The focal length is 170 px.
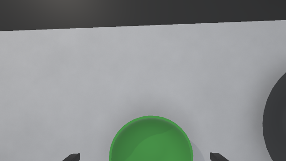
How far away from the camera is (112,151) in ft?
0.74

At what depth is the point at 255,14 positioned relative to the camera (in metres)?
0.25

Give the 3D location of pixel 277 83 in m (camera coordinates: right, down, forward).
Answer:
(0.183, 0.004, 0.232)

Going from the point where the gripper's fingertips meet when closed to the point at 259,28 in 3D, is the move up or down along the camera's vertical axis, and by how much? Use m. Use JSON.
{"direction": "up", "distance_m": 0.138}

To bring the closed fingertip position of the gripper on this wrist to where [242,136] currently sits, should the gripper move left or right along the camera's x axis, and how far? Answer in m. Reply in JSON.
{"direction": "right", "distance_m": 0.147}

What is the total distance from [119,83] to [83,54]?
6.7 centimetres

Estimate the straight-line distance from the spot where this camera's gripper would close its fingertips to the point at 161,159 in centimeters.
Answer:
12.7

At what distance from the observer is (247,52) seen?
0.828 feet

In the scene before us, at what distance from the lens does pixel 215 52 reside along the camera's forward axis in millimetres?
252

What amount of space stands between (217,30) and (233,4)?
4.3 cm

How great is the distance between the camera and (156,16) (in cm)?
25.1

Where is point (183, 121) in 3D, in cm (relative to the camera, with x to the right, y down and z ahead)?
(5.9, 6.1, 25.3)

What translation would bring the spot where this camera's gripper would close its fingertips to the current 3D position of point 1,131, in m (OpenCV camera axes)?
(-0.209, 0.015, 0.115)

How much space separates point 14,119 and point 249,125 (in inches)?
13.67

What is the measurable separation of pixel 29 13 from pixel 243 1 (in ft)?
1.03

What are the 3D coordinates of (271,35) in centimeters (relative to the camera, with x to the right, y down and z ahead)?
(18.9, -6.6, 25.2)

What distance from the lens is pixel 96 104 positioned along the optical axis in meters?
0.25

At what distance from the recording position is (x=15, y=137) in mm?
252

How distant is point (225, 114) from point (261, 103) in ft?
0.18

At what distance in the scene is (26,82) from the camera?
0.25 meters

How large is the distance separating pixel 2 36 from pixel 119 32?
0.17 m

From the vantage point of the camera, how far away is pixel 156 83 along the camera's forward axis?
25.2 cm
